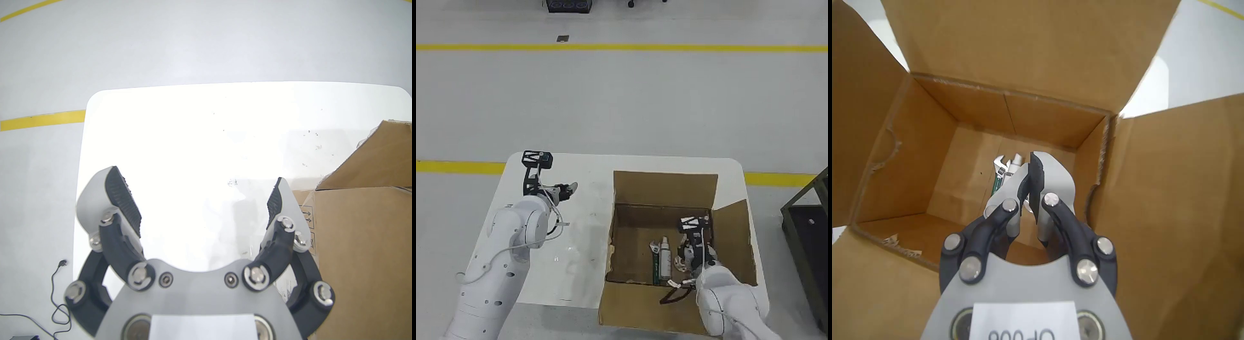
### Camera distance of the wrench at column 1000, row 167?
33.5 cm.

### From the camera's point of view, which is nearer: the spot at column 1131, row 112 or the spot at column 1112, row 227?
The spot at column 1112, row 227.

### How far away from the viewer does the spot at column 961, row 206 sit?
32.9 cm.

